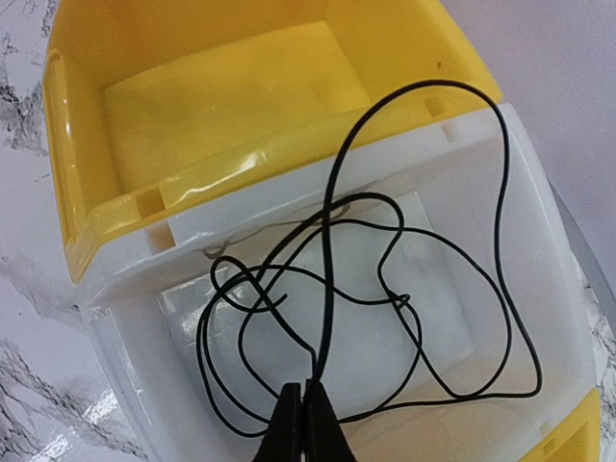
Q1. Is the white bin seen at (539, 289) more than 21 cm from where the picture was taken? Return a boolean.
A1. false

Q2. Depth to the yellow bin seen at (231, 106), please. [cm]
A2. 17 cm

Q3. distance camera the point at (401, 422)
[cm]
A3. 13 cm

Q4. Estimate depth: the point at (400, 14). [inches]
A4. 5 in

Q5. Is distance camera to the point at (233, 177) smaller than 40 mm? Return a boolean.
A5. false

